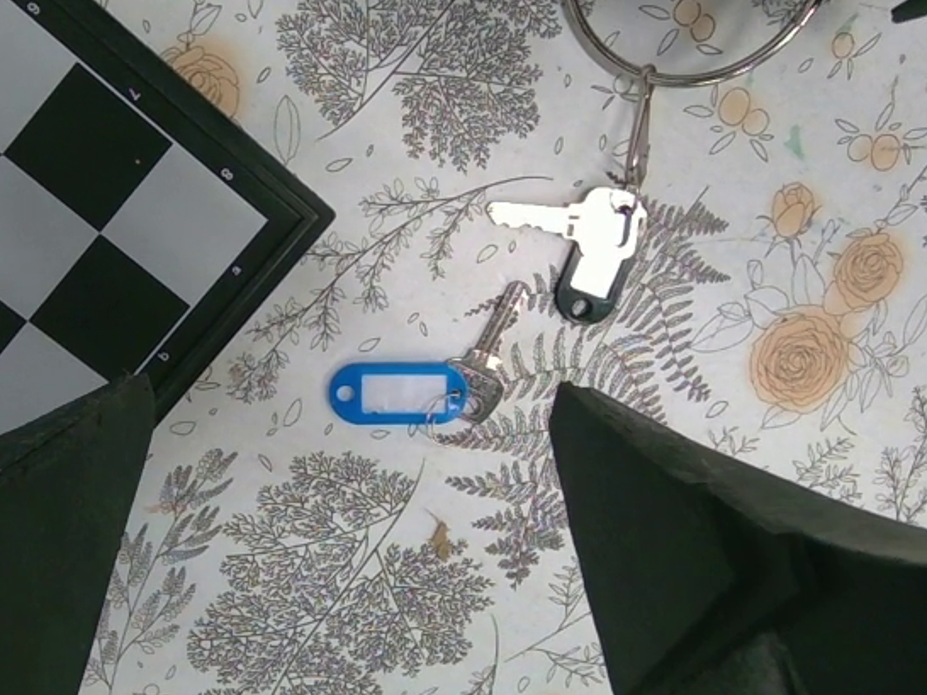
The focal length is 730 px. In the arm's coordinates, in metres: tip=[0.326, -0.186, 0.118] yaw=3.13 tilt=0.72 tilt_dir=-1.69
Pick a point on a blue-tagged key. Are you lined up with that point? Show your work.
Blue-tagged key: at (401, 393)
Going straight down, the gripper lands at: (322, 319)
Gap right in the image ≈ 0.027 m
Gap up in the image ≈ -0.027 m
Image right, in the arm's axes = (cos(yaw), sin(yaw)) = (cos(3.13), sin(3.13)) = (-1.000, 0.012)
Image up, in the arm's axes = (-sin(yaw), cos(yaw)) = (-0.012, -1.000)
Move = gap right * image right + gap up * image up = 0.027 * (-1.000, 0.012) + (-0.027) * (-0.012, -1.000) = (-0.027, 0.027) m
Target = tip + move = (0.326, -0.186) + (-0.027, 0.027) = (0.299, -0.159) m
Length of the move = sqrt((-0.027)^2 + 0.027^2) = 0.038 m
Lined up (within 0.02 m)? 0.038 >= 0.02, so no
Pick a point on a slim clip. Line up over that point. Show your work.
Slim clip: at (637, 126)
Going straight down, the gripper lands at: (322, 319)
Gap right in the image ≈ 0.107 m
Gap up in the image ≈ 0.065 m
Image right, in the arm's axes = (cos(yaw), sin(yaw)) = (cos(3.13), sin(3.13)) = (-1.000, 0.012)
Image up, in the arm's axes = (-sin(yaw), cos(yaw)) = (-0.012, -1.000)
Move = gap right * image right + gap up * image up = 0.107 * (-1.000, 0.012) + 0.065 * (-0.012, -1.000) = (-0.108, -0.064) m
Target = tip + move = (0.326, -0.186) + (-0.108, -0.064) = (0.218, -0.250) m
Length of the move = sqrt((-0.108)^2 + (-0.064)^2) = 0.126 m
Already lined up (within 0.02 m)? 0.126 >= 0.02, so no
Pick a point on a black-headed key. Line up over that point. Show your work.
Black-headed key: at (578, 237)
Going straight down, the gripper lands at: (322, 319)
Gap right in the image ≈ 0.089 m
Gap up in the image ≈ 0.028 m
Image right, in the arm's axes = (cos(yaw), sin(yaw)) = (cos(3.13), sin(3.13)) = (-1.000, 0.012)
Image up, in the arm's axes = (-sin(yaw), cos(yaw)) = (-0.012, -1.000)
Move = gap right * image right + gap up * image up = 0.089 * (-1.000, 0.012) + 0.028 * (-0.012, -1.000) = (-0.089, -0.027) m
Target = tip + move = (0.326, -0.186) + (-0.089, -0.027) = (0.237, -0.213) m
Length of the move = sqrt((-0.089)^2 + (-0.027)^2) = 0.093 m
Already lined up (within 0.02 m)? 0.093 >= 0.02, so no
